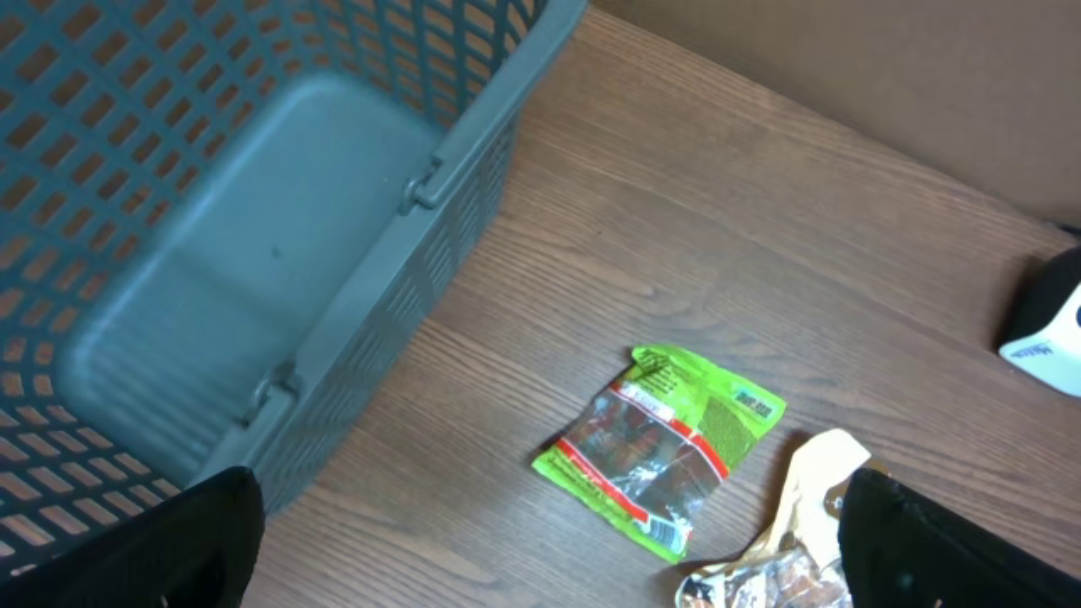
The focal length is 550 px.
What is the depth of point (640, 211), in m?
0.530
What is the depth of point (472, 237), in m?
0.444
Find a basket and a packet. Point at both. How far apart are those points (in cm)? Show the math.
Basket: pixel (260, 142), depth ≈ 50.2 cm
Packet: pixel (669, 428), depth ≈ 44.0 cm
Difference across the image ≈ 43.8 cm
Depth difference = 50.2 - 44.0 = 6.2 cm
Total distance = √(difference across the image² + depth difference²) = √(43.8² + 6.2²) = 44.2 cm
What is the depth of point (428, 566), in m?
0.448
